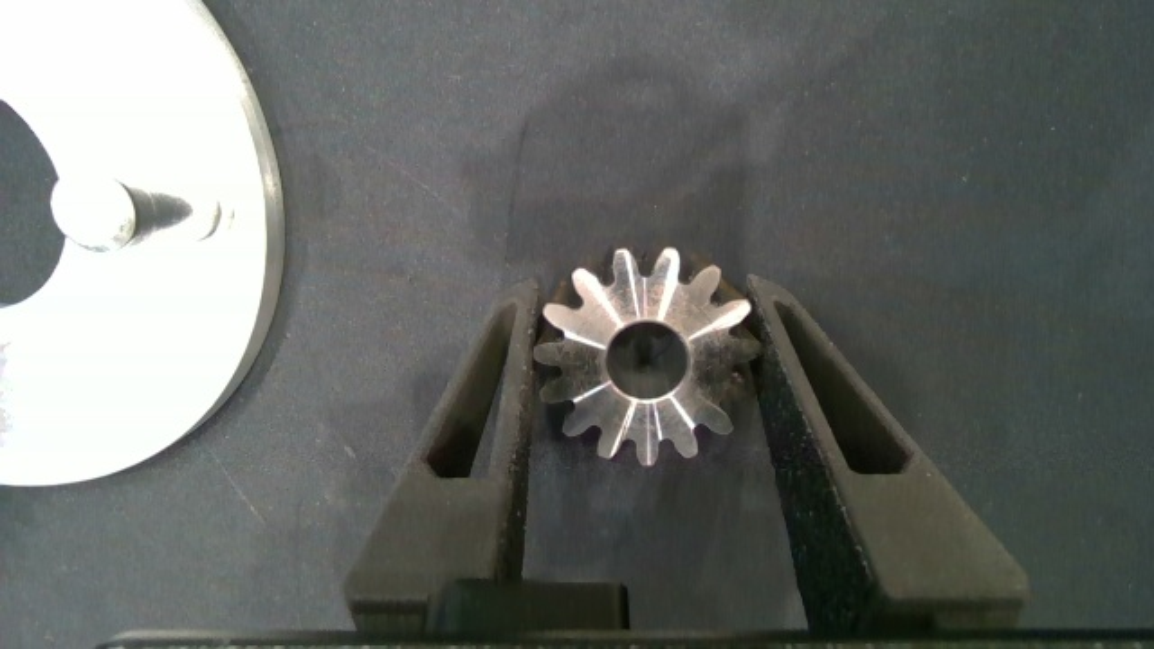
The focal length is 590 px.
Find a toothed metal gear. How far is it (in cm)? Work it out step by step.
Location: (631, 309)
Opposite edges: (607, 456), (677, 253)
Span in the image = sqrt((677 - 607)^2 + (456 - 253)^2) = 215 px
Real span ≈ 4.2 cm
Depth = focal length * real span / span in the image = 590 * 4.2 / 215 = 11.5 cm
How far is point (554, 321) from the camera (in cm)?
11.2
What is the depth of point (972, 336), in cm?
12.5
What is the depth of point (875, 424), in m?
0.084
